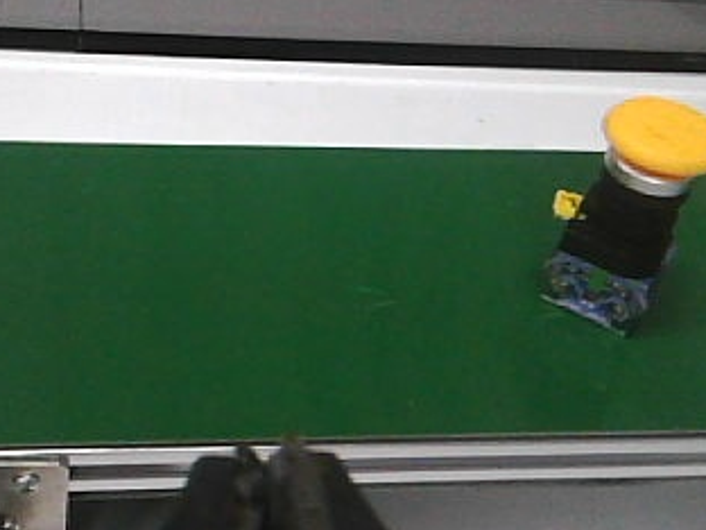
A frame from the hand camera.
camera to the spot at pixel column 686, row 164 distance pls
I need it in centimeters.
35.6 centimeters

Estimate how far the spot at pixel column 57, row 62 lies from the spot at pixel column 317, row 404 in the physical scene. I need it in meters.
0.318 meters

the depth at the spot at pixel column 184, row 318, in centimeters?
36.8 centimeters

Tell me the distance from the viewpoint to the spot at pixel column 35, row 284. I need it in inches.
14.5 inches

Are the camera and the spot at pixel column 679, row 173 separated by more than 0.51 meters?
no

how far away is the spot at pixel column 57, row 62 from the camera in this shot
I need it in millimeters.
587 millimeters

